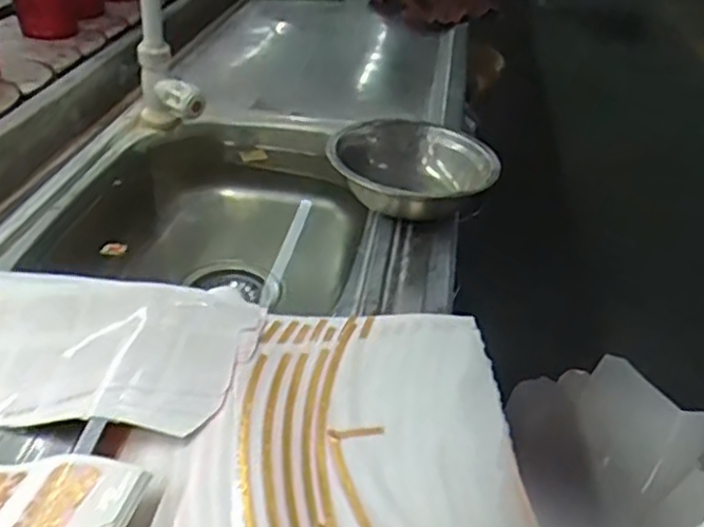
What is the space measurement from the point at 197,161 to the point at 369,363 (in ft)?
1.651

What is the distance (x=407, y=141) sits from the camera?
761mm

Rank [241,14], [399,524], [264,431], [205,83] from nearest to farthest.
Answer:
[399,524]
[264,431]
[205,83]
[241,14]

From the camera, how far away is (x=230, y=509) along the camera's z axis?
40.2cm

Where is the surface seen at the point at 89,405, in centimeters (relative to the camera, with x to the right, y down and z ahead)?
(-16.6, 9.0, 46.5)

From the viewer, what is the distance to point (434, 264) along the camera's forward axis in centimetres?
64.6

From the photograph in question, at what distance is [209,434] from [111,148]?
0.519 meters

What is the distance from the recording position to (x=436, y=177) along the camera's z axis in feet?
2.466

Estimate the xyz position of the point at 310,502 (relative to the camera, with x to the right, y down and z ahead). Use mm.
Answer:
(-23, 135, 409)

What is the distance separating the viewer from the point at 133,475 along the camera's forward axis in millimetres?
404

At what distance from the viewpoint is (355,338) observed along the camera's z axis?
1.737 feet

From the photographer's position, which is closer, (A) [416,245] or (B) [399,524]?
(B) [399,524]

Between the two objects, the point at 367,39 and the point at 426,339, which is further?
the point at 367,39

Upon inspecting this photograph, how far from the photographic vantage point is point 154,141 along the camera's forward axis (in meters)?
0.892

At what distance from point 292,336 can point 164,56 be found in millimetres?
471

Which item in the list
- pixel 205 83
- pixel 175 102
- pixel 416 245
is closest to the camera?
pixel 416 245

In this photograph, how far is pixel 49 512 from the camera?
1.256 ft

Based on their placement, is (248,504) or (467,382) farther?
(467,382)

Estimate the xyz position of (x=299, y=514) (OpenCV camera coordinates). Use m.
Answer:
(-0.029, 0.139, 0.402)

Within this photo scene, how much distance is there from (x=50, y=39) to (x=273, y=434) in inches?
34.16

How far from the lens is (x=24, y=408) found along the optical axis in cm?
47.0

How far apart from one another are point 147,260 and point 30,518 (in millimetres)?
564

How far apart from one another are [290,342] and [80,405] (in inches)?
5.66
